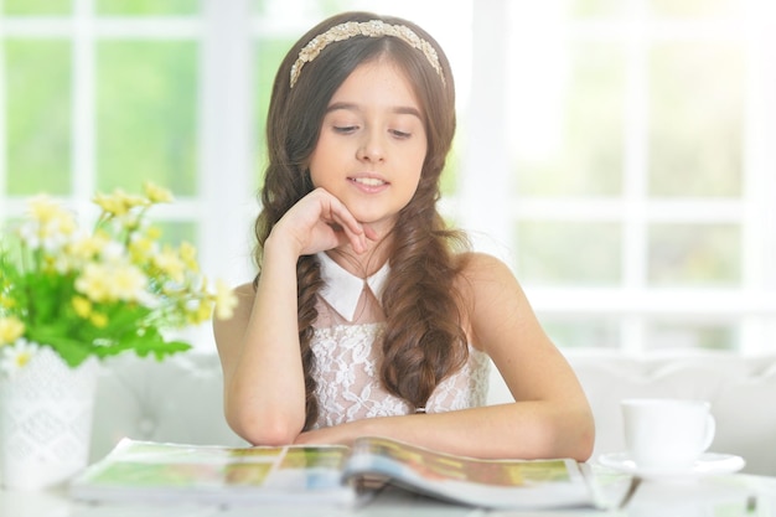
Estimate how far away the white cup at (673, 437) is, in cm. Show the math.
Edge pixels: (624, 433), (714, 433)
True size ≈ 8.9 cm
Apparent size = 714 − 624 = 90 px
Focal length ≈ 1910 px
Depth = focal length × true size / apparent size = 1910 × 8.9 / 90 = 188.9 cm
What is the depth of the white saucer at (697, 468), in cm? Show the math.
Edge pixels: (598, 462), (745, 462)
True size ≈ 14.6 cm
Apparent size = 745 − 598 = 147 px
Depth = focal length × true size / apparent size = 1910 × 14.6 / 147 = 189.7 cm
